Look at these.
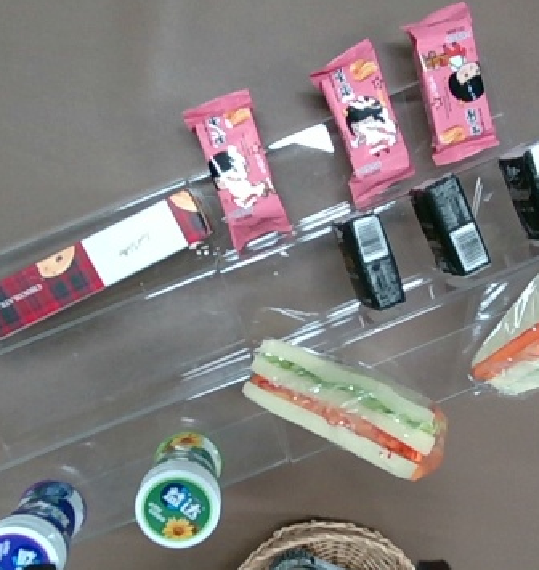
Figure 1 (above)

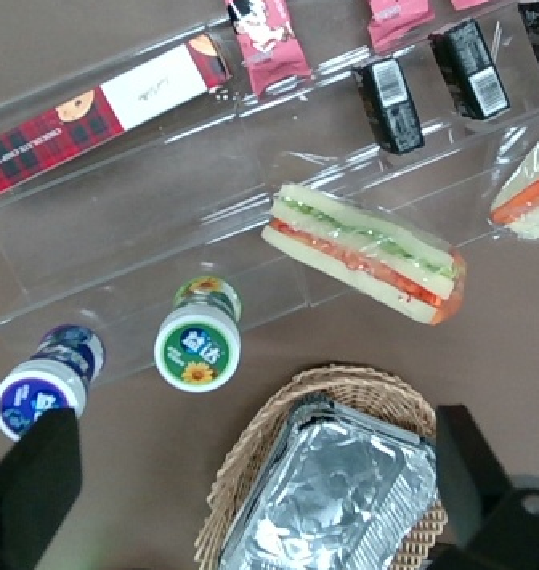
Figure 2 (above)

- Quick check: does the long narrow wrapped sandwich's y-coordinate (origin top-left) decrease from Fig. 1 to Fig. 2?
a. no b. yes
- b
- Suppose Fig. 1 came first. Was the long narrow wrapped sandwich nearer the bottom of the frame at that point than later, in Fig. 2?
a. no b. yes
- b
